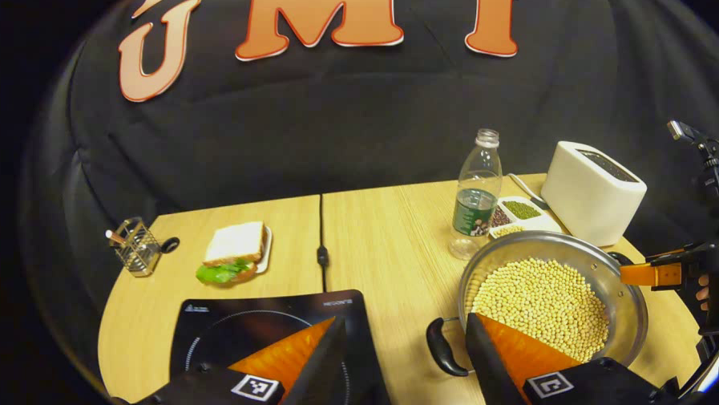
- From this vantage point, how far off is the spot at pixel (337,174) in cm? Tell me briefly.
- The camera is 58.5 cm from the spot at pixel (337,174).
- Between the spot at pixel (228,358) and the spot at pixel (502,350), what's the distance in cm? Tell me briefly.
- About 29.6 cm apart.
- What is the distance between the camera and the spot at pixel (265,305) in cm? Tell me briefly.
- It's 29.0 cm away.
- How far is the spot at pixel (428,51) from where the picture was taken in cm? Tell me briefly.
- The camera is 43.4 cm from the spot at pixel (428,51).
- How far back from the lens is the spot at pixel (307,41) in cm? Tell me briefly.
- Its depth is about 40.6 cm.
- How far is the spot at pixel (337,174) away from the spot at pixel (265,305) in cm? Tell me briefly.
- Best guess: 37.6 cm.
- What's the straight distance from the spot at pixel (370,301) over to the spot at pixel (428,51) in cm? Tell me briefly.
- Around 54.8 cm.
